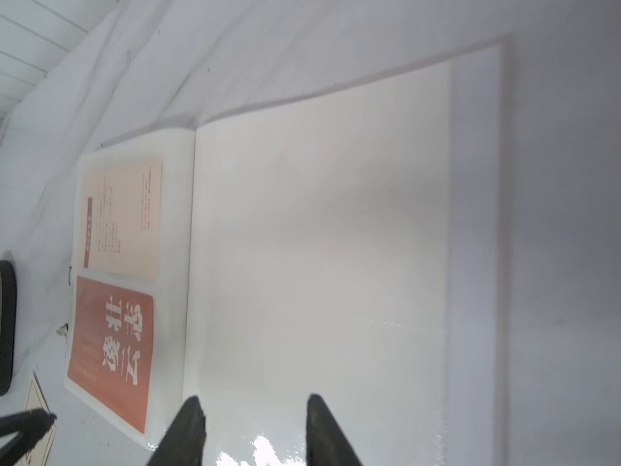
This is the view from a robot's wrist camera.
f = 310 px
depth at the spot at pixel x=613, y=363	0.136 meters
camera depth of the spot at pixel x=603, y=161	0.143 meters
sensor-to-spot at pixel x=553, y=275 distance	0.146 meters
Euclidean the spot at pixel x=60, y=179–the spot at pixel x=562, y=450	0.525 meters
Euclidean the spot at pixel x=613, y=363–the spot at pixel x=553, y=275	0.033 meters
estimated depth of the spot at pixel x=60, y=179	0.372 meters
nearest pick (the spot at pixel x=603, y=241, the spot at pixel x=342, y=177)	the spot at pixel x=603, y=241
